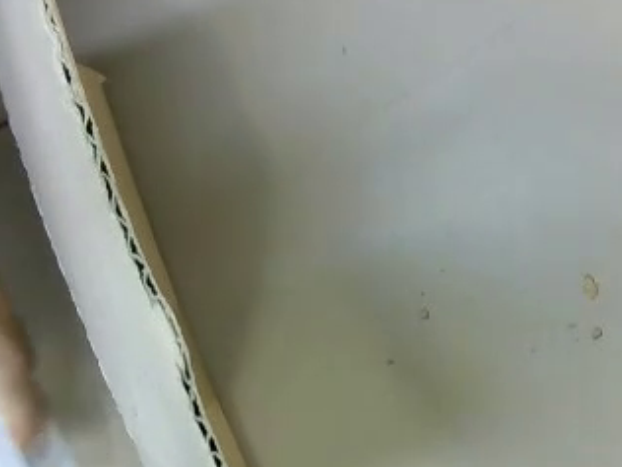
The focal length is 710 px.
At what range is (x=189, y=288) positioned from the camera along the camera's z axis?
31.9cm

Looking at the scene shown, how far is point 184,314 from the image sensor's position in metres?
0.32

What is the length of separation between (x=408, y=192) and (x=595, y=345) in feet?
0.37

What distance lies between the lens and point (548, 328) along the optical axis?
1.006 feet

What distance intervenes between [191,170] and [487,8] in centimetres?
15.0

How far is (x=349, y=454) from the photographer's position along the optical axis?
1.041ft

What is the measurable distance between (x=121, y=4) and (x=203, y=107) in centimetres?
6.5

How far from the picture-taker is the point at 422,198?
30.8 centimetres

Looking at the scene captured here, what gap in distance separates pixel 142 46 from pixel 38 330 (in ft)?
0.46

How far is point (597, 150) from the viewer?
0.987 ft

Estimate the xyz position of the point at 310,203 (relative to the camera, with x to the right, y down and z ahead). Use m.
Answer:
(-0.001, -0.013, 0.312)

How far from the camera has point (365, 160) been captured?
1.014ft

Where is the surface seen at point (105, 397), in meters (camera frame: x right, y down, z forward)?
(-0.098, 0.075, 0.319)

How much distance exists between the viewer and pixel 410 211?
309mm

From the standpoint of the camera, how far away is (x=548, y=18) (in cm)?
29.9

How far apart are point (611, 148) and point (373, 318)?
0.13 metres

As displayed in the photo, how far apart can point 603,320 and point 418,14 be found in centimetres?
16.1

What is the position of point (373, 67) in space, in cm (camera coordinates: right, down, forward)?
(2.6, -7.3, 30.7)
